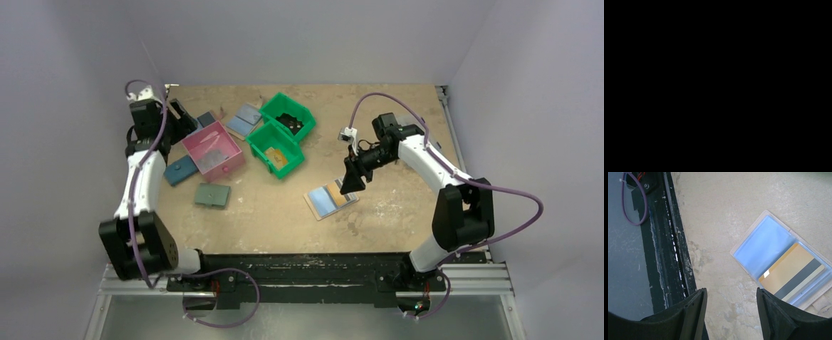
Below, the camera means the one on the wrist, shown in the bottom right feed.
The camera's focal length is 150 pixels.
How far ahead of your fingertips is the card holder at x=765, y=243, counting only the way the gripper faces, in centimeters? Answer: 11.8cm
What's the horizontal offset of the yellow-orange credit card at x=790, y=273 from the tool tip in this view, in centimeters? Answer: right 8.8cm
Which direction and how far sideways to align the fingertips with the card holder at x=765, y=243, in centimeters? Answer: right 5.6cm
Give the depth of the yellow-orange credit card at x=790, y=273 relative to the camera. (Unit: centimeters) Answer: 22.7cm
